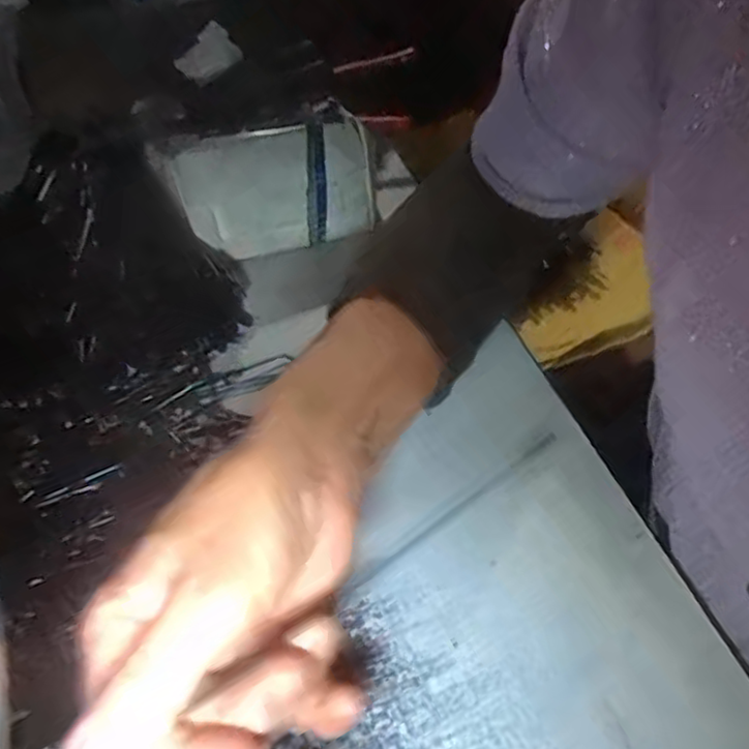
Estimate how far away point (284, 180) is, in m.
0.433
